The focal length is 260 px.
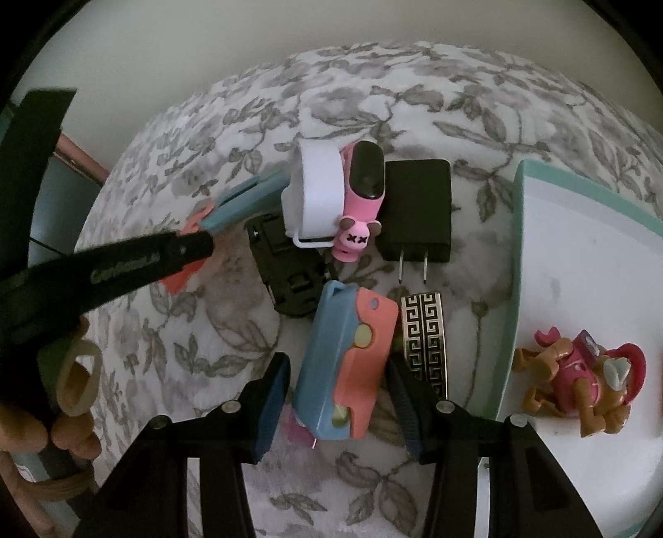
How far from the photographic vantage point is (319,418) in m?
0.09

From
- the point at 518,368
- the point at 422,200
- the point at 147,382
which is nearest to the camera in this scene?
the point at 518,368

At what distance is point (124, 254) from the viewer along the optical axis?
0.06m

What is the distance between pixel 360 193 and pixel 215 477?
11.5cm

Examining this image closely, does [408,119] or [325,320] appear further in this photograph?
[408,119]

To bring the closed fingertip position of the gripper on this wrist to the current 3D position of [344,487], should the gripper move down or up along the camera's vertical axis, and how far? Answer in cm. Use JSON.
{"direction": "down", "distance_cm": 7.2}

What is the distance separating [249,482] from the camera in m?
0.12

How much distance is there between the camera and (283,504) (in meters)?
0.12

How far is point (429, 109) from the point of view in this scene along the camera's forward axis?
0.16 metres

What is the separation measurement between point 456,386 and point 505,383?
0.04 meters

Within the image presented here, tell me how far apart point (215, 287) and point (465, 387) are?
174 mm

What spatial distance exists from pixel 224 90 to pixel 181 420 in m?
0.49

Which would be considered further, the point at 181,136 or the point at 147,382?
the point at 181,136

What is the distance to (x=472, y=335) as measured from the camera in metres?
0.12

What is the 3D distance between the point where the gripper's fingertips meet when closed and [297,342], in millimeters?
28

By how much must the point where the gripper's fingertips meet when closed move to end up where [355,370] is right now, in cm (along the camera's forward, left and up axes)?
(-2.9, -0.7, 0.5)

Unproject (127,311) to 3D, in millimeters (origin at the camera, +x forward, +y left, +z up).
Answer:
(211, 231, -21)

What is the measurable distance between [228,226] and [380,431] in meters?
0.16

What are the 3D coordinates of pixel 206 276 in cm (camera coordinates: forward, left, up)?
(18.0, 10.1, 1.2)

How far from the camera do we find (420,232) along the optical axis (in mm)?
112

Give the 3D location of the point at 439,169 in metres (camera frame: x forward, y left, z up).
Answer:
(0.114, -0.054, 0.064)

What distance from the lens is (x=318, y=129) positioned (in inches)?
7.43

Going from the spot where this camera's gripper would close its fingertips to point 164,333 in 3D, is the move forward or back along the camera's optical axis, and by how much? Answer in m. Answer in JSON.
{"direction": "forward", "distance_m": 0.052}

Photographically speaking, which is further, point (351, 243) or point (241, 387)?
point (241, 387)

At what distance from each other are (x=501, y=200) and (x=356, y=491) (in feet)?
0.63

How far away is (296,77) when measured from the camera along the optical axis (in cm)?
24.3

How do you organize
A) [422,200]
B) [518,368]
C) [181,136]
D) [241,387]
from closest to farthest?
[518,368] < [422,200] < [241,387] < [181,136]
